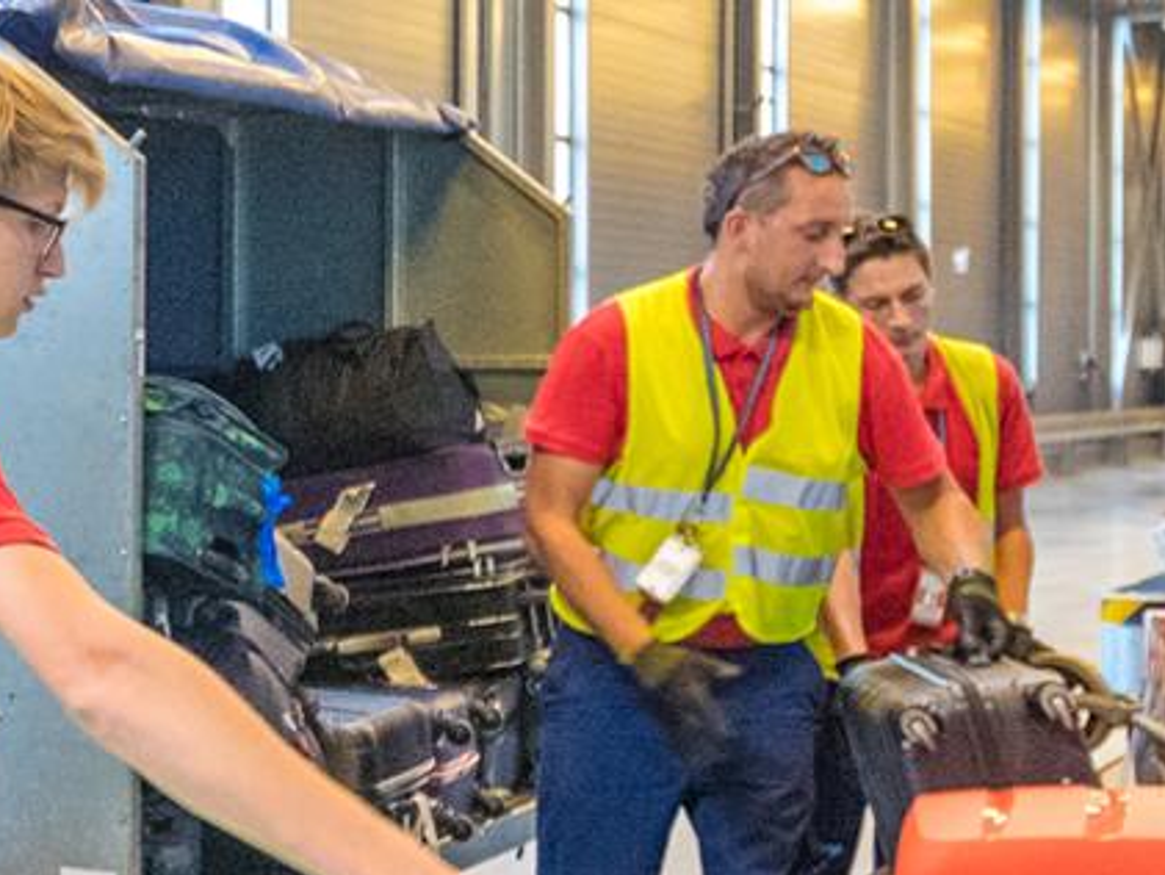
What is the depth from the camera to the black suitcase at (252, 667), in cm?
450.4
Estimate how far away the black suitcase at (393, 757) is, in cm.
514.8
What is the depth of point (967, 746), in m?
3.697
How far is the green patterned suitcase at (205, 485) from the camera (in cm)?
420.3
